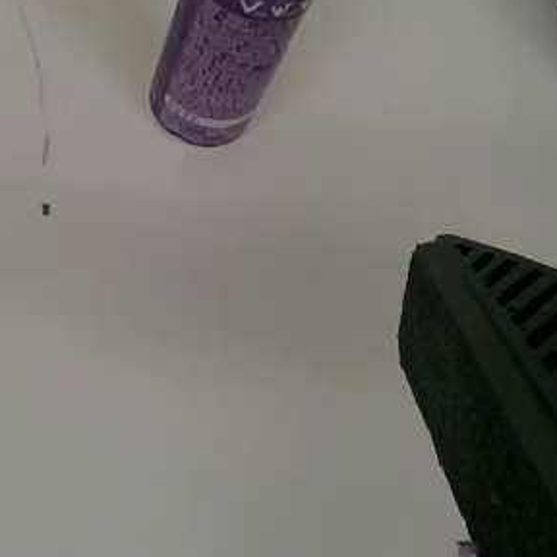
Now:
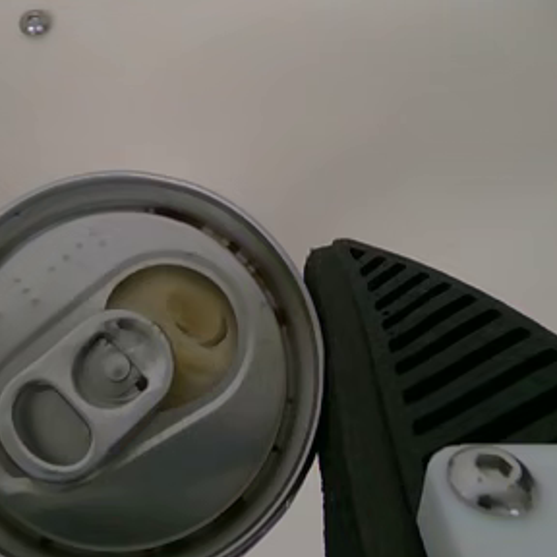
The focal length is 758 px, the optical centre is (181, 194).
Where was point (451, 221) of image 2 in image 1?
[412, 96]
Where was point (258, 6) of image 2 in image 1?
out of view
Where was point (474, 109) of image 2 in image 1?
[426, 36]
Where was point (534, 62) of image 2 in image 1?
[464, 17]
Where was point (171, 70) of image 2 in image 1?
out of view
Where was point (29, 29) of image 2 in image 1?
out of view
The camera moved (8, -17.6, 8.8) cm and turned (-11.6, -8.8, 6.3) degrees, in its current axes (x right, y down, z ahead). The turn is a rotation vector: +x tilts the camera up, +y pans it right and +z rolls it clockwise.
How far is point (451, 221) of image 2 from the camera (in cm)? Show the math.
In image 1: (412, 96)
Lens distortion: small
Without the rotation = (412, 96) rotated by (11.6, 8.8, -6.3) degrees = (541, -114)
Disparity in y = -114 - 221 = -335 px
Pixels from centre = -114 - 194 = -308 px
Depth = (focal length * move down - pixels from centre * move ahead) / disparity = (758 * (-17.6) - (-308) * 8.8) / (-335) = (-13340.8 - (-2710.4)) / (-335) = -10630.4 / (-335) = 31.7 cm
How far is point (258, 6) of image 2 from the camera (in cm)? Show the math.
In image 1: out of view, so can't triangulate
Estimated depth ~ 34.7 cm
